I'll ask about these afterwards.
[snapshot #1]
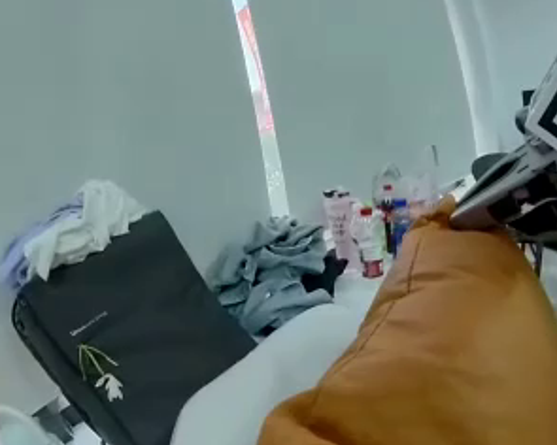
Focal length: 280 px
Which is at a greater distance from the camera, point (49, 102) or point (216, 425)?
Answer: Point (49, 102).
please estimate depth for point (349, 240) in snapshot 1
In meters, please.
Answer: Approximately 0.901 meters.
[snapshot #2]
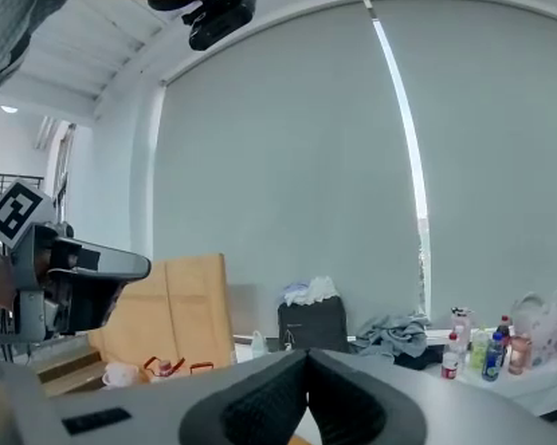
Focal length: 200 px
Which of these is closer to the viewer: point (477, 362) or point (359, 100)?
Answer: Point (477, 362).
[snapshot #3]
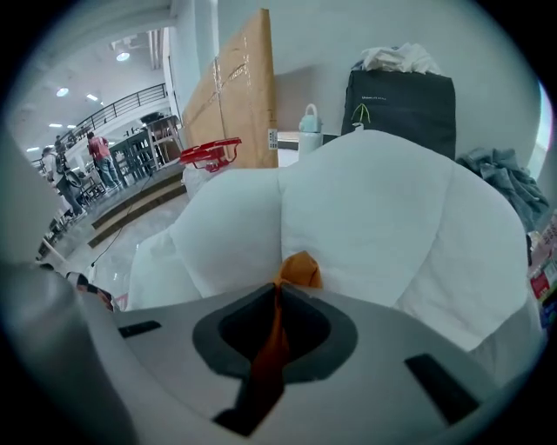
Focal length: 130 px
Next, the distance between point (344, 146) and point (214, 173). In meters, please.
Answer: Approximately 0.320 meters.
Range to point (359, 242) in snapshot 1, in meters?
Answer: Approximately 0.785 meters.
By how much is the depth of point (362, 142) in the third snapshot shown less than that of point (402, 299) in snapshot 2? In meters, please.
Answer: 0.660 meters.
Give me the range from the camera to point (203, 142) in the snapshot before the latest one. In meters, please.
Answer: Approximately 1.302 meters.
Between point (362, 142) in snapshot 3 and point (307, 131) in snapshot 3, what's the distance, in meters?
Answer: Approximately 0.292 meters.
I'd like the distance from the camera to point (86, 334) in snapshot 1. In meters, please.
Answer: Approximately 0.363 meters.
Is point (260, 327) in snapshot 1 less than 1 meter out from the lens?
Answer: Yes.
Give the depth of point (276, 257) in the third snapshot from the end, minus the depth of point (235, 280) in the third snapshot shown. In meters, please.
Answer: 0.489 meters.
